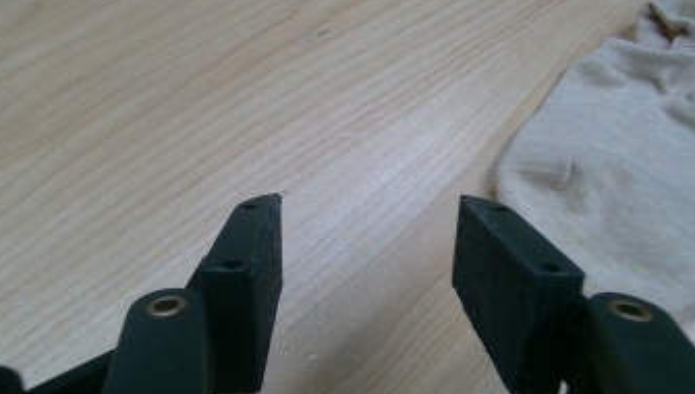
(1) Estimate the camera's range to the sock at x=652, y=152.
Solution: ~0.173 m
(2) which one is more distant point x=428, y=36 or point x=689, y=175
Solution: point x=428, y=36
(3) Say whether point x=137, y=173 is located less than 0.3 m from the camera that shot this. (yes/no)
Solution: yes
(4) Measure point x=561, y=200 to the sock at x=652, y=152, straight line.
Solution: ~0.042 m
